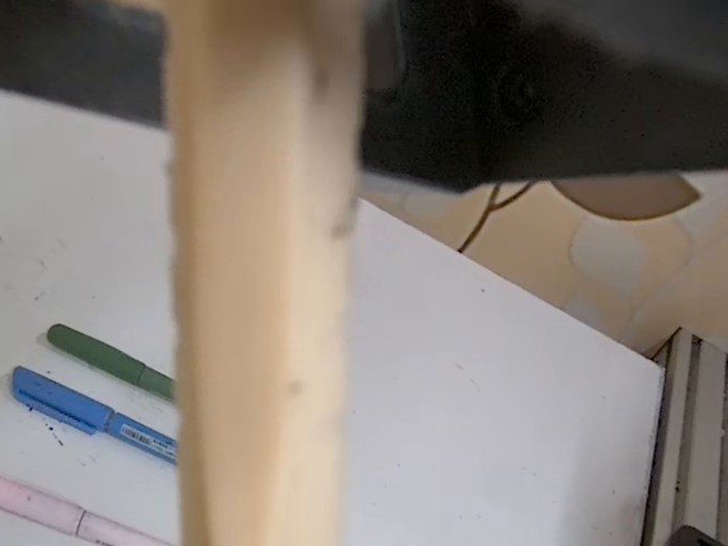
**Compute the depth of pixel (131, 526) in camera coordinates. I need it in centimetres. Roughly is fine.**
35 cm.

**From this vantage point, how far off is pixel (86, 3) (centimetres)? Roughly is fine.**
7 cm.

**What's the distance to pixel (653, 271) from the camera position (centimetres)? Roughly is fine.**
66 cm.

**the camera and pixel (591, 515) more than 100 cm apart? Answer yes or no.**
No.

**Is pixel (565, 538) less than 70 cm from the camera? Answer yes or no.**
Yes.

